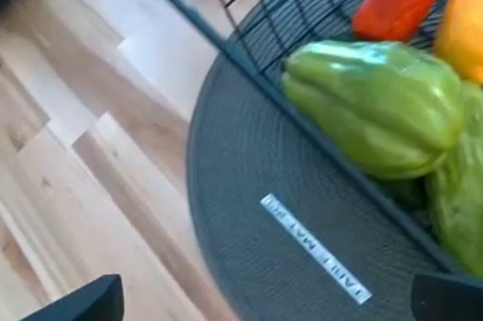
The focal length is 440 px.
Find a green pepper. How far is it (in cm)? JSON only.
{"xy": [374, 89], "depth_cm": 22.0}
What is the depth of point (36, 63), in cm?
43.2
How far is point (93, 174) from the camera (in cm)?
37.1
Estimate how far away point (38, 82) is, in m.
0.423
